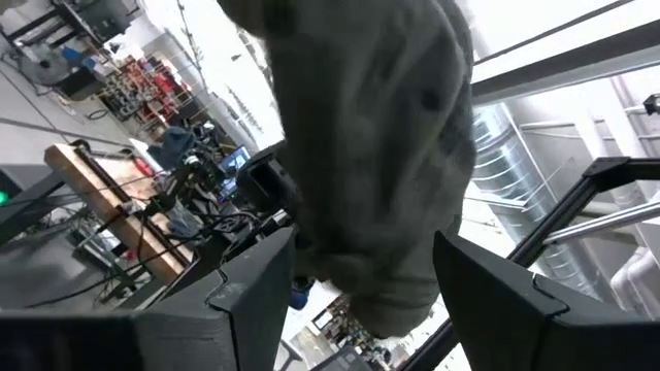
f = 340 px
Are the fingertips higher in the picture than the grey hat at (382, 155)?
No.
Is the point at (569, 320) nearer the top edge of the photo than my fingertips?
No.
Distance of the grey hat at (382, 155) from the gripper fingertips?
33 millimeters.
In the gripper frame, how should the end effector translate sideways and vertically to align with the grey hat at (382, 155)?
8 millimeters to the right; 26 millimeters up.
